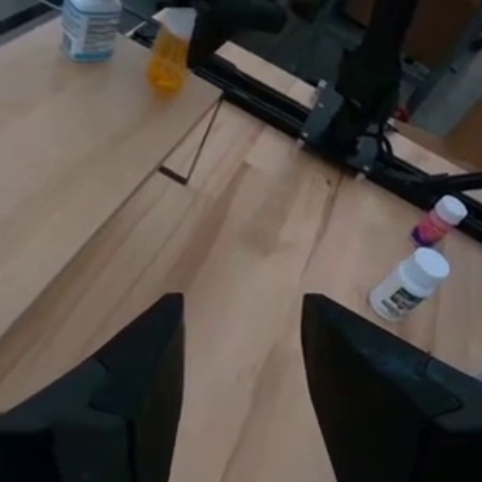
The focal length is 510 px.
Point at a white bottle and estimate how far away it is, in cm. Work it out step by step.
Position in the image: (92, 11)
Opposite edges: (61, 11), (120, 11)
Apparent size = 120 − 61 = 59 px
Actual size ≈ 5.6 cm
Depth = focal length × actual size / apparent size = 510 × 5.6 / 59 = 48.4 cm
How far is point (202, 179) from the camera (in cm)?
68.1
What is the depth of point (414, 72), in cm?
251.3
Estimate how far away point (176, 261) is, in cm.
57.6
